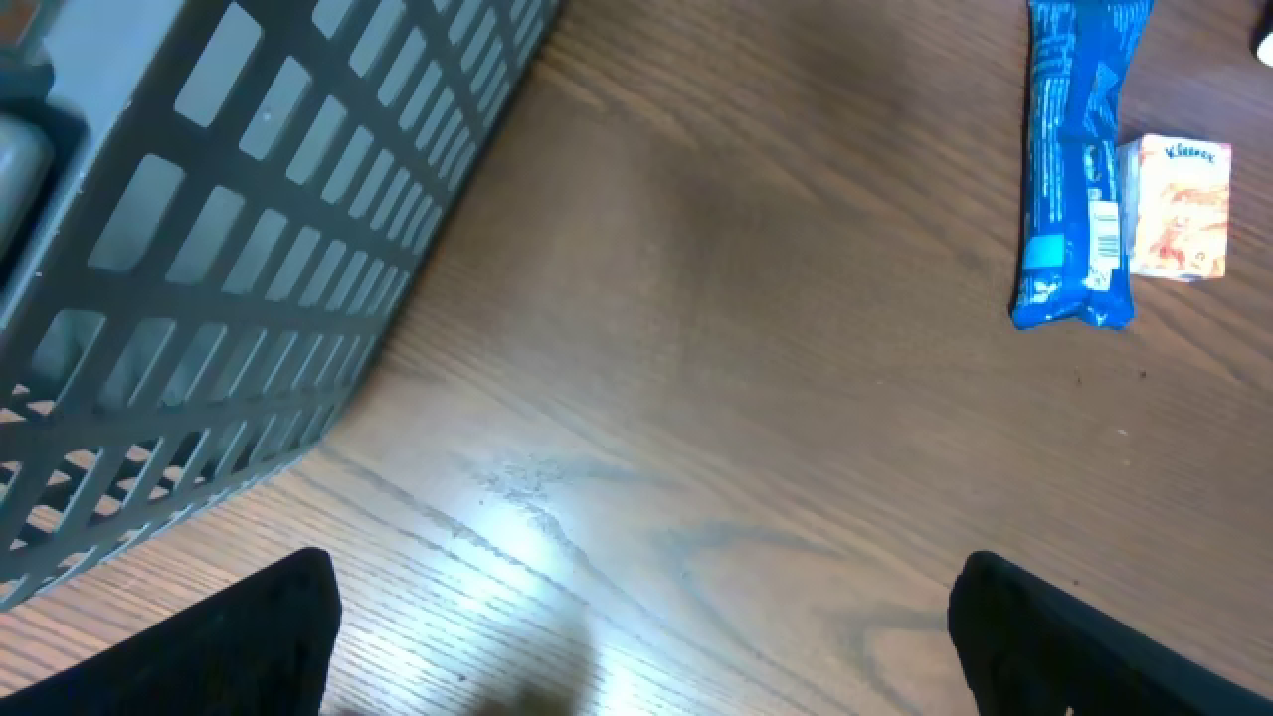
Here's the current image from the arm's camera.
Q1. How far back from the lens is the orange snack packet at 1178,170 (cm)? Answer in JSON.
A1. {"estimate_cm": 35.0}

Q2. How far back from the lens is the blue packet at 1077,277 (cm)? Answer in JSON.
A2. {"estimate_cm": 34.3}

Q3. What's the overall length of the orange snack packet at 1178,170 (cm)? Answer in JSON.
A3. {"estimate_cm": 7.7}

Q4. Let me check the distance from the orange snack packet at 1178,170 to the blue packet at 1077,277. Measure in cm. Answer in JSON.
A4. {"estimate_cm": 8.6}

